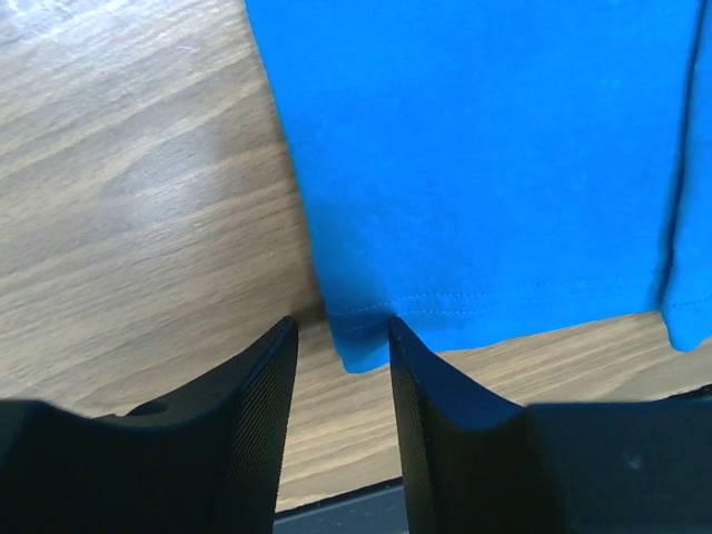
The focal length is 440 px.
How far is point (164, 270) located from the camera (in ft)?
0.437

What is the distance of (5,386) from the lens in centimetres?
15.3

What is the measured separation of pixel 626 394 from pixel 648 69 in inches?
5.84

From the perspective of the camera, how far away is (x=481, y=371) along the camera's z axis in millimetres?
178

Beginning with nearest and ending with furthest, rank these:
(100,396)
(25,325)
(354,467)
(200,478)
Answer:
(200,478) < (25,325) < (100,396) < (354,467)

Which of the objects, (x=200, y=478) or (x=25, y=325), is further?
(x=25, y=325)

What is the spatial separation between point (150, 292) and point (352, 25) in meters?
0.098

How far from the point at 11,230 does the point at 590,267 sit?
0.177 metres

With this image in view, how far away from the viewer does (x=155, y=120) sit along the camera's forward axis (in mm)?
108

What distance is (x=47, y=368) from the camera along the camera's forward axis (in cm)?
15.0

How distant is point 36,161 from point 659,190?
0.176m

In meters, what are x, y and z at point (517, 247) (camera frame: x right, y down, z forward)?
(0.051, -0.008, 0.139)

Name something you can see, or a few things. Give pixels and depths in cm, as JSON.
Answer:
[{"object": "teal shirt", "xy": [478, 166], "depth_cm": 12.2}]

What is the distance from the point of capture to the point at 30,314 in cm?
13.7

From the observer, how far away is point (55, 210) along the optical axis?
11.8 cm

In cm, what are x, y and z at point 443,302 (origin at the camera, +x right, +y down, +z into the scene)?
(2.9, 1.0, 14.8)

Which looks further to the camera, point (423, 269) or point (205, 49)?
point (423, 269)

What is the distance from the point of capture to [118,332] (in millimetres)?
145
